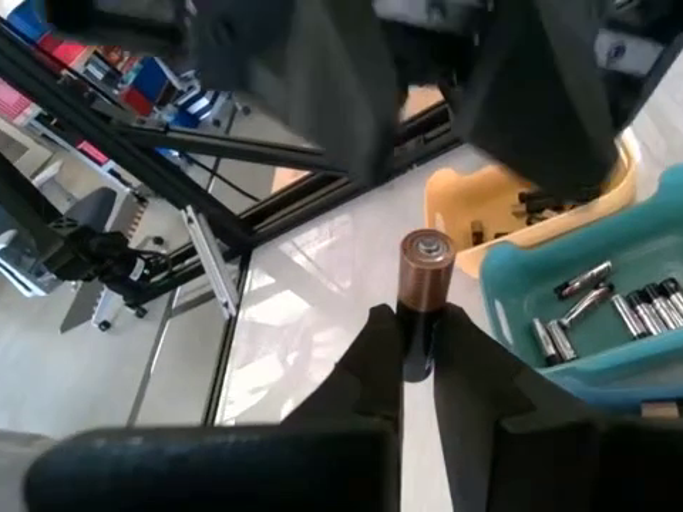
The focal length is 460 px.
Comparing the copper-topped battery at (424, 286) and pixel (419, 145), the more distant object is pixel (419, 145).
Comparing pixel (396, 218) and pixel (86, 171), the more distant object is pixel (86, 171).
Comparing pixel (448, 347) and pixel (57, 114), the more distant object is pixel (57, 114).
